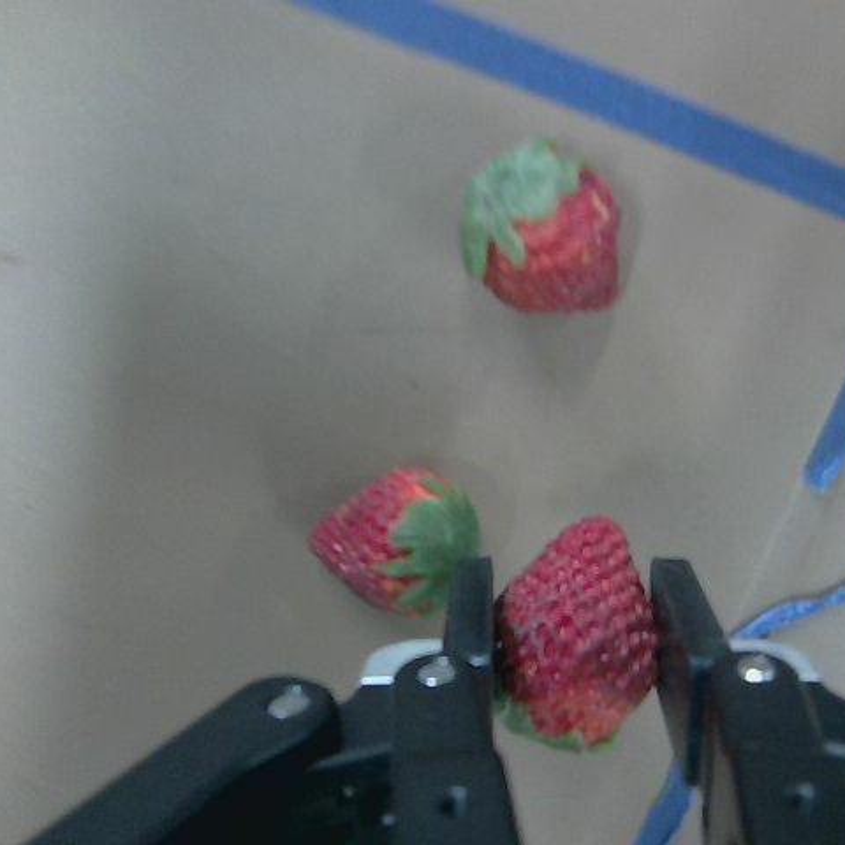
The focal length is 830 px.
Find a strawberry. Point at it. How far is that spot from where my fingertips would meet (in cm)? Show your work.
Where the fingertips would meet: at (573, 619), depth ≈ 15.9 cm
Strawberry: at (541, 215), depth ≈ 19.7 cm
Forward = object depth − fingertip depth = 19.7 − 15.9 = 3.8 cm
Right of the fingertips ≈ -0.5 cm
Down from the fingertips ≈ -8.7 cm
Total distance = √(forward² + right² + down²) = √(3.8² + (-0.5)² + (-8.7)²) = 9.5 cm
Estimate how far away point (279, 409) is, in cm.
21.5
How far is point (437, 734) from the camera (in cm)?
9.9
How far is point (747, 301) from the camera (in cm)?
21.2
